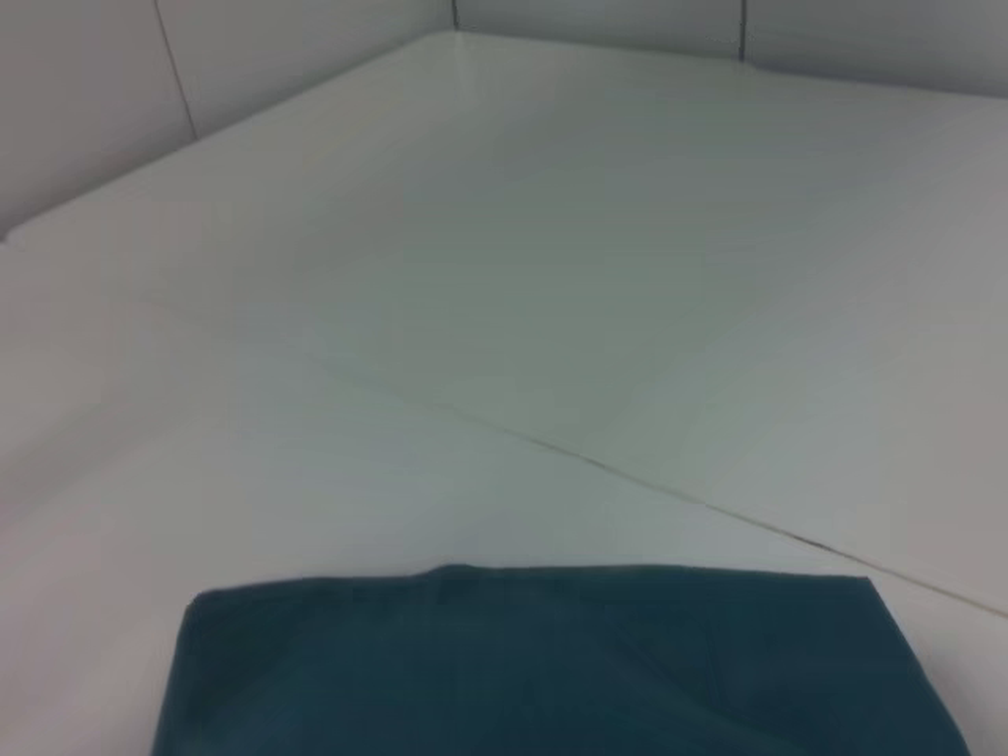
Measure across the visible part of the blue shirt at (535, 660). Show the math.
True size ≈ 29.0 cm
Endpoints: (174, 660), (917, 660)
Apparent size = 917 - 174 = 743 px
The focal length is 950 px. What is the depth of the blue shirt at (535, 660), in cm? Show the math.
Distance = focal length * true size / apparent size = 950 * 29.0 / 743 = 37.1 cm
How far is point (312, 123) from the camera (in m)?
0.959
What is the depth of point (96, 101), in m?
0.840
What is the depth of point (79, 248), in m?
0.777
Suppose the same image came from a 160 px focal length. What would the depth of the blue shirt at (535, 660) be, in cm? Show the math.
Distance = focal length * true size / apparent size = 160 * 29.0 / 743 = 6.2 cm
